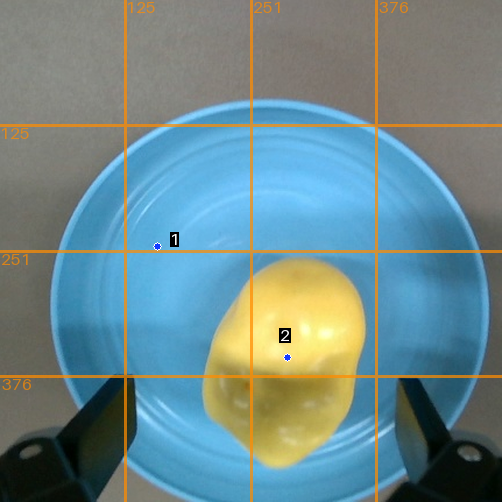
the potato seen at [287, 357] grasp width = 66 millimetres
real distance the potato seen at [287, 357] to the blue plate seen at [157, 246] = 84 millimetres
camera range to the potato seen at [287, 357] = 180 millimetres
